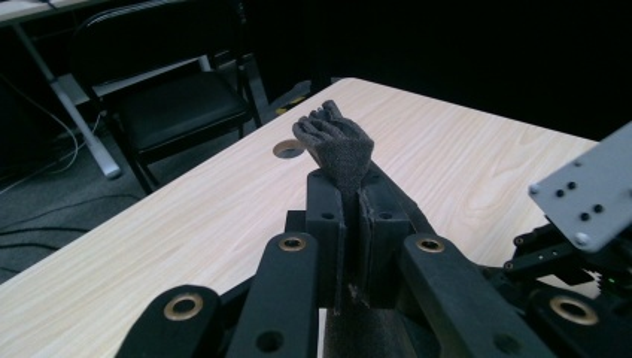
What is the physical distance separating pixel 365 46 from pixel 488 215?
1161 millimetres

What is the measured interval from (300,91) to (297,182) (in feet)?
4.725

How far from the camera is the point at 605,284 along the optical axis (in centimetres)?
19.3

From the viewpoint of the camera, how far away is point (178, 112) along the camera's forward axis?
1.030 metres

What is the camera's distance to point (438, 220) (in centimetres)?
35.4

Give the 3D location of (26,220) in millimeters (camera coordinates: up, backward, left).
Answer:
(-170, -1340, 1212)

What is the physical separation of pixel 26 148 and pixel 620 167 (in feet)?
6.087

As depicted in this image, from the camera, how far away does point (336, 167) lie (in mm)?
98

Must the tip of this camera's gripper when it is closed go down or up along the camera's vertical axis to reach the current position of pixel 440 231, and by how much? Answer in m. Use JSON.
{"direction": "down", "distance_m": 0.048}

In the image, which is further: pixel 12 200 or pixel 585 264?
pixel 12 200

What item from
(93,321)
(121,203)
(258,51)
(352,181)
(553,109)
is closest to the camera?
(352,181)

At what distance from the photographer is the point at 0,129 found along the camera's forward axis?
50.77 inches

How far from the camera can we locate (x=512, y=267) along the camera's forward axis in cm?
25.1

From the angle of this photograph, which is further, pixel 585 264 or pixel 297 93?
pixel 297 93

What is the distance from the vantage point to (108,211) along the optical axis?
132.7 cm

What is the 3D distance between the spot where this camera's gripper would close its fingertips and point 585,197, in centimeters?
15.0

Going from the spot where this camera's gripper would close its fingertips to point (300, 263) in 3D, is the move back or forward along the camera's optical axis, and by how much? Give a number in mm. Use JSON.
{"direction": "back", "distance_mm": 48}

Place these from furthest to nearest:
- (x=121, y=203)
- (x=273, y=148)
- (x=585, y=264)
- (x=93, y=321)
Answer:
(x=121, y=203), (x=273, y=148), (x=93, y=321), (x=585, y=264)

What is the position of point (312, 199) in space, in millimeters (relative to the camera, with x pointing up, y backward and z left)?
(-5, -90, 1)

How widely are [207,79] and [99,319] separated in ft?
3.428

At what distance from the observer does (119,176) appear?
149.3 cm

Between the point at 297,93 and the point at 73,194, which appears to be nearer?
the point at 73,194

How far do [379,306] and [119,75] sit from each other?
3.132 feet

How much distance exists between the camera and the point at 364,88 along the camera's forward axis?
606mm

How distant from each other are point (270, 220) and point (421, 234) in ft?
1.036

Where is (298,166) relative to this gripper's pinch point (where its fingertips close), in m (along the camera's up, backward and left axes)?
(0.026, -0.338, 0.034)

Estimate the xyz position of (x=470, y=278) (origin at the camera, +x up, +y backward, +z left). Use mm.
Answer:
(-19, -61, -29)
